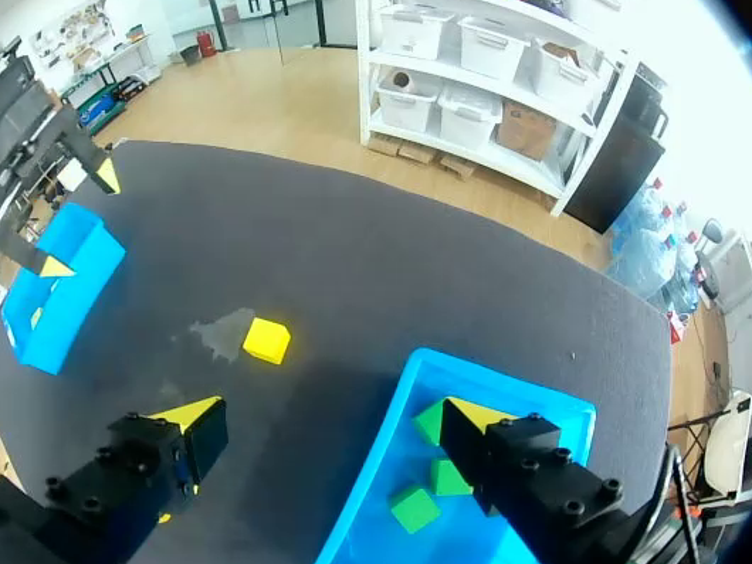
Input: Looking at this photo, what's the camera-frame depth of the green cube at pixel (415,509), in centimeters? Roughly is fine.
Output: 18 cm.
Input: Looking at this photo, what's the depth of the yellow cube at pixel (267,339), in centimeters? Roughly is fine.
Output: 25 cm.
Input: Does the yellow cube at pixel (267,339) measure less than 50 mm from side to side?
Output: Yes.
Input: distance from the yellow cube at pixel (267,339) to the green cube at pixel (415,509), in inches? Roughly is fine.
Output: 7 in.
